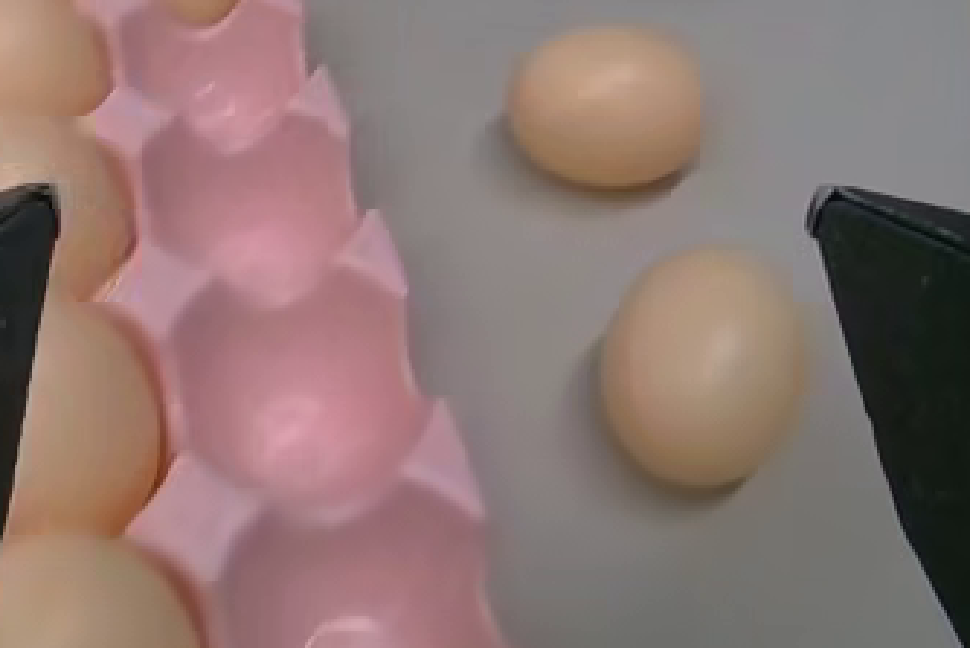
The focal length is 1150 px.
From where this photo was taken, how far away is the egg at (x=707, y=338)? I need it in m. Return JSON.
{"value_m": 0.204}
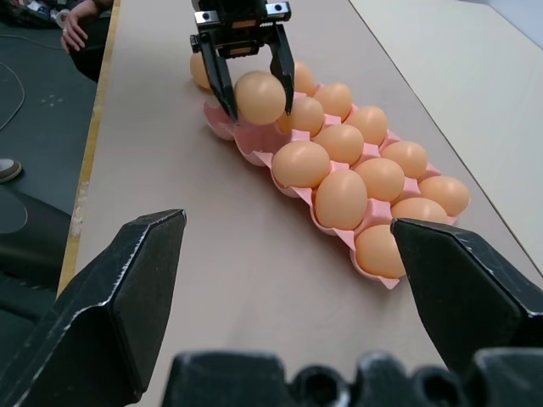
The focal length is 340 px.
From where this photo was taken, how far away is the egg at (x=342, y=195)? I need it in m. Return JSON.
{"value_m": 0.243}
